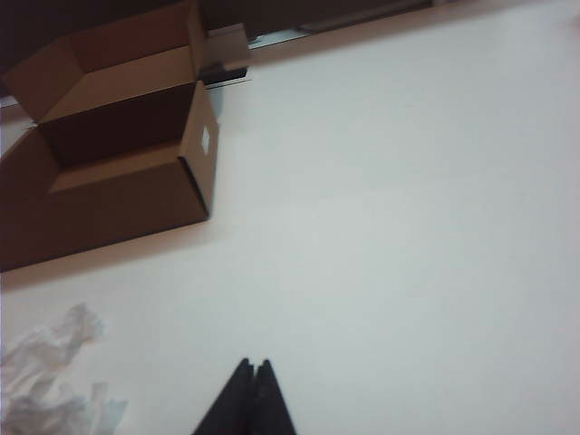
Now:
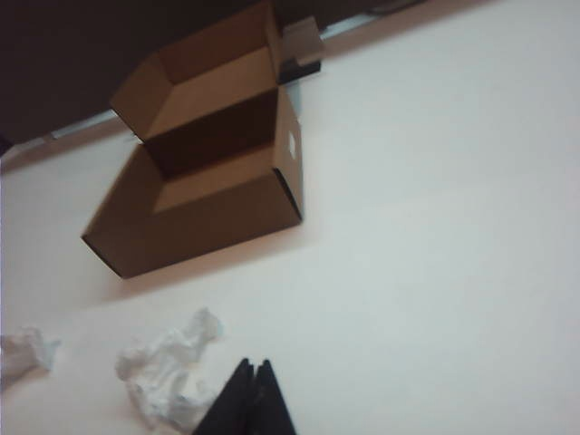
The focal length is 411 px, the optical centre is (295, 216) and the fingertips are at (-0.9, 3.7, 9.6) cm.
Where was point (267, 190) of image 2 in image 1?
[171, 180]
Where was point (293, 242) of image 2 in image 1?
[197, 237]
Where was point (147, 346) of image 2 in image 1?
[5, 345]
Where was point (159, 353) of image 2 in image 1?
[18, 354]
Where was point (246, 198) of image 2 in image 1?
[146, 187]
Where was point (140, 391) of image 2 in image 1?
out of view
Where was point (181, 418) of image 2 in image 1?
[28, 423]
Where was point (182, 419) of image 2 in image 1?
[29, 424]
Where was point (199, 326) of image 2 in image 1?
[74, 324]
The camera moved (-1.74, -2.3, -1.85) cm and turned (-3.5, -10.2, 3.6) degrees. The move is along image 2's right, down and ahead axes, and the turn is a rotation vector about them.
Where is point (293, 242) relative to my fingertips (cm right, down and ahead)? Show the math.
Match in image 1: (197, 237)
Lens distortion: small
With the camera's turn undone = (197, 237) rotated by (3.5, 10.2, -3.6) degrees = (273, 215)
Shift in y = 215 − 242 = -27 px
Pixels from centre = 215 − 216 = -1 px
Depth = (focal length × move down − pixels from centre × move ahead) ÷ shift = (411 × (-2.3) − (-1) × (-1.85)) ÷ (-27) = (-945.3 − 1.85) ÷ (-27) = -947.15 ÷ (-27) = 35.1 cm
Right of the camera = (x − centre x) × depth ÷ focal length = (293 − 295) × 35.1 ÷ 411 = -0.2 cm
Down from the camera = (y − centre y) × depth ÷ focal length = (242 − 216) × 35.1 ÷ 411 = 2.2 cm
From the fingertips = (right, down, depth) − fingertips = (-0.2, 2.2, 35.1) − (-0.9, 3.7, 9.6) = (0.7, -1.5, 25.5) cm
Would closing now pinch that exact spot? no
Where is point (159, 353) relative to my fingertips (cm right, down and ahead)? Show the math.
Match in image 1: (18, 354)
Lens distortion: small
With the camera's turn undone = (18, 354) rotated by (3.5, 10.2, -3.6) degrees = (125, 328)
Shift in x = 125 − 159 = -34 px
Pixels from centre = 125 − 295 = -170 px
Depth = (focal length × move right − pixels from centre × move ahead) ÷ shift = (411 × (-1.74) − (-170) × (-1.85)) ÷ (-34) = (-715.14 − 314.5) ÷ (-34) = -1029.64 ÷ (-34) = 30.3 cm
Right of the camera = (x − centre x) × depth ÷ focal length = (159 − 295) × 30.3 ÷ 411 = -10.0 cm
Down from the camera = (y − centre y) × depth ÷ focal length = (353 − 216) × 30.3 ÷ 411 = 10.1 cm
From the fingertips = (right, down, depth) − fingertips = (-10.0, 10.1, 30.3) − (-0.9, 3.7, 9.6) = (-9.1, 6.4, 20.7) cm
Would closing now pinch that exact spot? no
